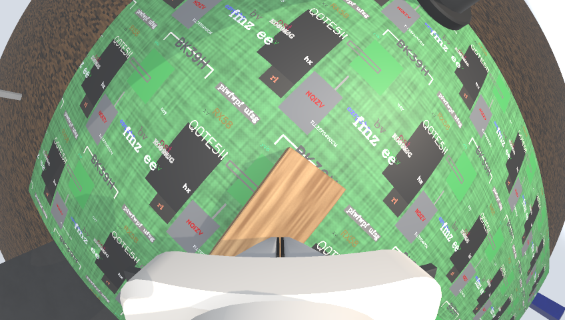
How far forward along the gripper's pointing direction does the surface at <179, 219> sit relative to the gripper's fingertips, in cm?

~5.0 cm

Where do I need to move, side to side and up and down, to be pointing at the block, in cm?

0.1 cm right, 2.4 cm up

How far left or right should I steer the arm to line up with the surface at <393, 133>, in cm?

10.3 cm right

